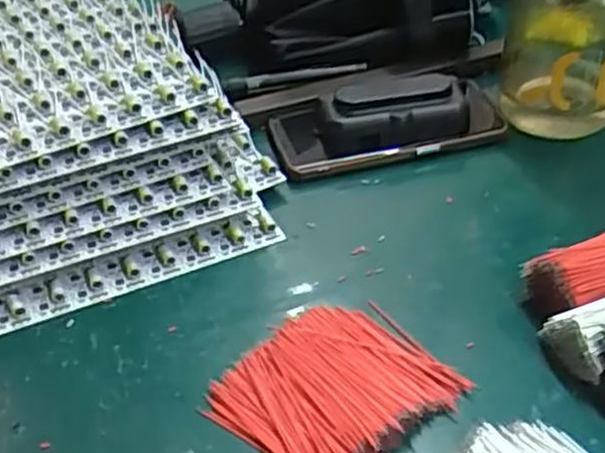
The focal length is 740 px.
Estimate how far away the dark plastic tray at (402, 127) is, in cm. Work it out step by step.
Endpoints: (271, 146), (492, 101)
Real size: about 16.2 cm
Size in pixels = sqrt((492 - 271)^2 + (146 - 101)^2) = 226 px
Depth = focal length * real size / size in pixels = 740 * 16.2 / 226 = 53.0 cm
